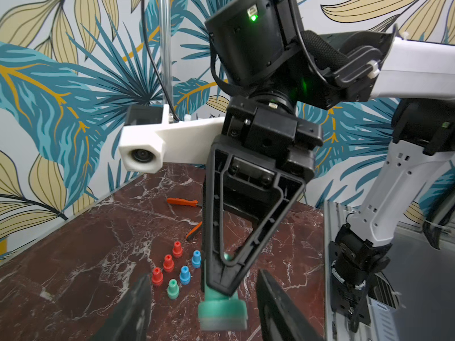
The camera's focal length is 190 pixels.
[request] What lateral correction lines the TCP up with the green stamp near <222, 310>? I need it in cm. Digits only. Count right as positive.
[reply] 0.9
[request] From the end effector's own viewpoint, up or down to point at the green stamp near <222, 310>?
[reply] down
